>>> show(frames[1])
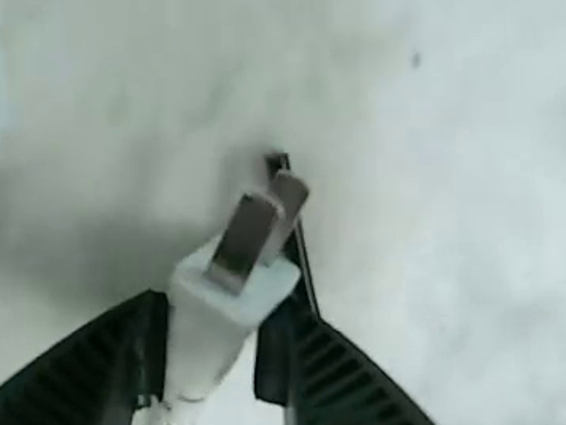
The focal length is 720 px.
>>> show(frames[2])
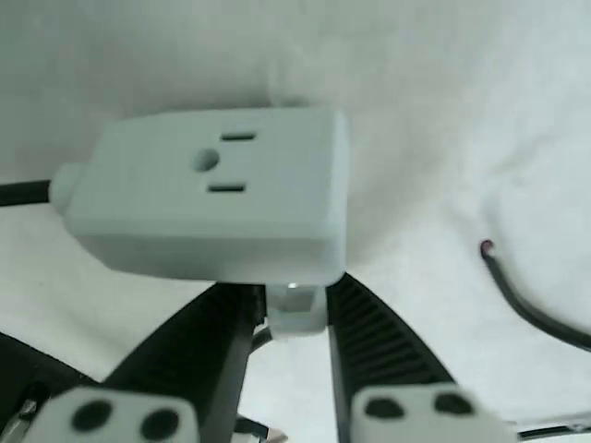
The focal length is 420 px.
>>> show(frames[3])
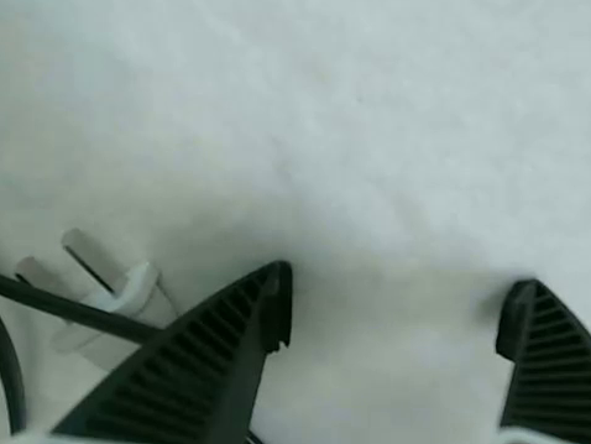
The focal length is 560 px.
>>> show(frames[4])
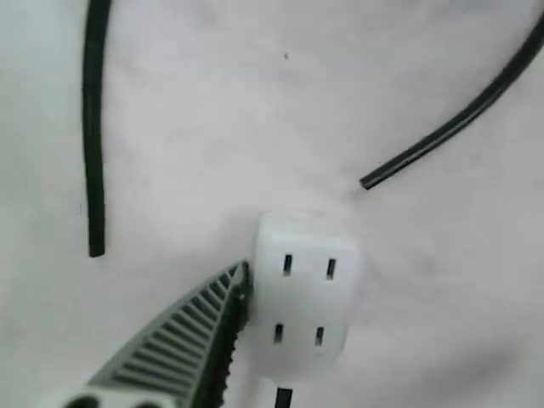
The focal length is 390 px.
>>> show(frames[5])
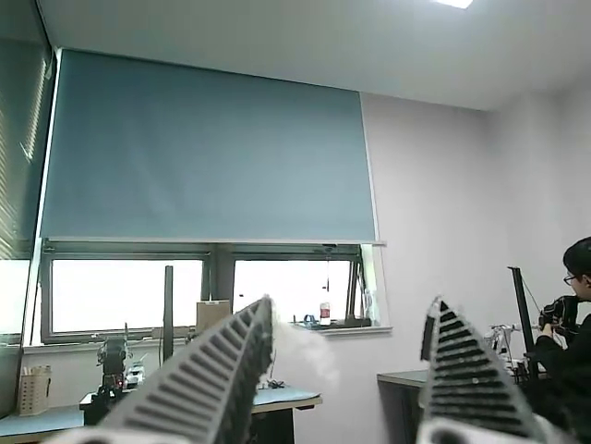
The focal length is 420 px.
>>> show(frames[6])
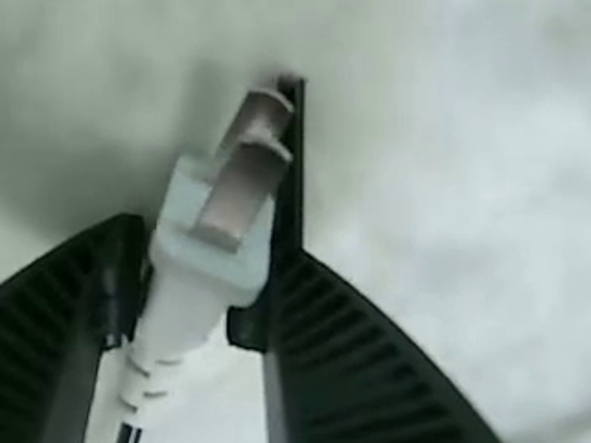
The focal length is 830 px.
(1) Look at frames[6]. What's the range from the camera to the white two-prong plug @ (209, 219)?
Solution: 11.5 centimetres.
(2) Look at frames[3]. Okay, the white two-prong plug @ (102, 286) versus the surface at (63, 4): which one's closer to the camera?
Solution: The surface at (63, 4) is nearer.
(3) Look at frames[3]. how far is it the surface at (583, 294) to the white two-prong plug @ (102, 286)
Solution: They're about 12.1 centimetres apart.
